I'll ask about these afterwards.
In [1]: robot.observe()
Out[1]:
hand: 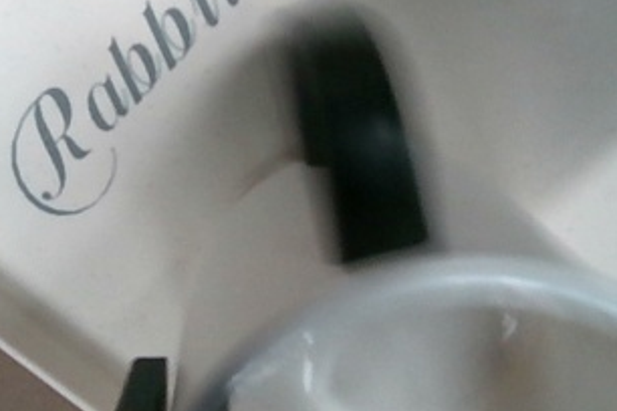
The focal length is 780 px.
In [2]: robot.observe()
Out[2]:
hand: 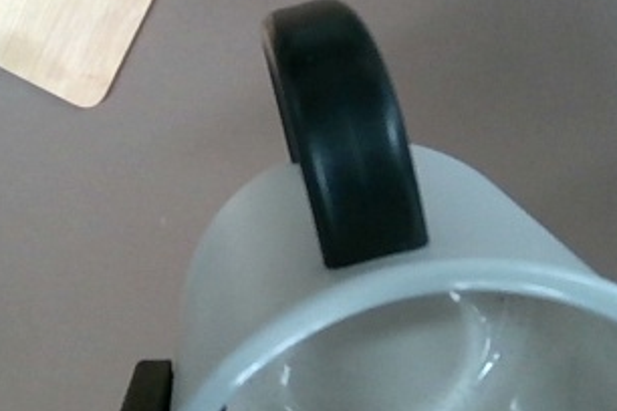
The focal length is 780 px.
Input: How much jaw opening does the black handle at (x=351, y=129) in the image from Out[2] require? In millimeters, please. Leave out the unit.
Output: 17
